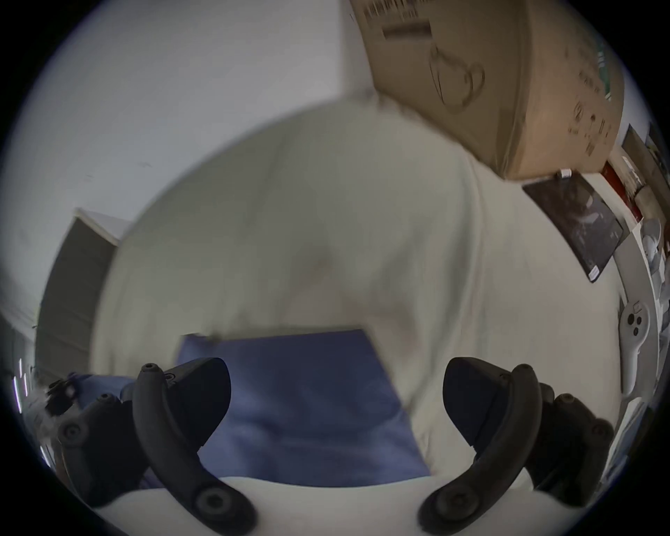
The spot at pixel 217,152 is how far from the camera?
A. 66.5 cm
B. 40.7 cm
B

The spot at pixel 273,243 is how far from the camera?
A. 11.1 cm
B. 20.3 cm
B

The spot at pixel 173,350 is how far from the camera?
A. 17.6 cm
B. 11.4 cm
A

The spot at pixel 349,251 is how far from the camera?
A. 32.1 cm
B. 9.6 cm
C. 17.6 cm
C

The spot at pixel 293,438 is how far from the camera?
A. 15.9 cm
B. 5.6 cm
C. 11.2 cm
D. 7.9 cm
C

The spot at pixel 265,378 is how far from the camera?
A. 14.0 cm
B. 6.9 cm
A

